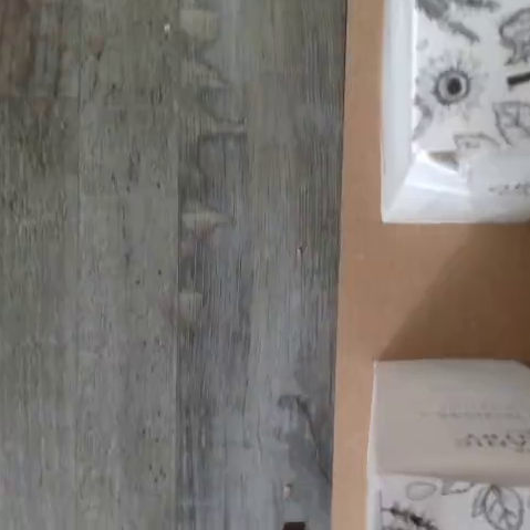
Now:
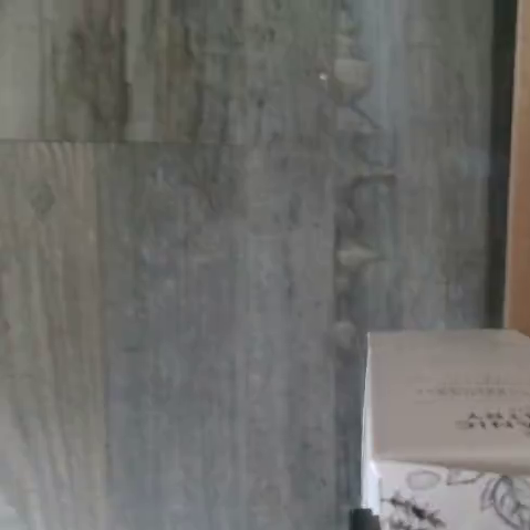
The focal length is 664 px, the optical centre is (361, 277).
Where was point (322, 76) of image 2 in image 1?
[166, 27]
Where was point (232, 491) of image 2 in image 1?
[59, 484]
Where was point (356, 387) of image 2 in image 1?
[202, 365]
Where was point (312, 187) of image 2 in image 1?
[154, 143]
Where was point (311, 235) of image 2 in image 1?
[152, 195]
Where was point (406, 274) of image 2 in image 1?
[257, 240]
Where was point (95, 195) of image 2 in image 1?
out of view
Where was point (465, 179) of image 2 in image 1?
[320, 138]
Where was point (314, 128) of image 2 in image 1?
[157, 81]
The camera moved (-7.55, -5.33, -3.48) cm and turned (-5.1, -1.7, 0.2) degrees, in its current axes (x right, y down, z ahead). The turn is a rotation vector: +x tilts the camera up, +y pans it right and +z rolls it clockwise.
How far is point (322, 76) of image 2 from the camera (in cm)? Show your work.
Same point in image 1: (166, 27)
Lens distortion: small
With the camera's turn undone = (166, 27) rotated by (5.1, 1.7, -0.2) degrees = (179, -40)
Disparity in x = 179 - 322 = -143 px
Pixels from centre = 179 - 361 = -182 px
Depth = (focal length * move right - pixels from centre * move ahead) / disparity = (664 * (-7.55) - (-182) * (-3.48)) / (-143) = (-5013.2 - 633.36) / (-143) = -5646.56 / (-143) = 39.5 cm
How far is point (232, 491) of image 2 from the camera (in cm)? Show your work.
Same point in image 1: (59, 484)
Lens distortion: small
With the camera's turn undone = (59, 484) rotated by (5.1, 1.7, -0.2) degrees = (90, 420)
Disparity in x = 90 - 232 = -142 px
Pixels from centre = 90 - 361 = -271 px
Depth = (focal length * move right - pixels from centre * move ahead) / disparity = (664 * (-7.55) - (-271) * (-3.48)) / (-142) = (-5013.2 - 943.08) / (-142) = -5956.28 / (-142) = 41.9 cm
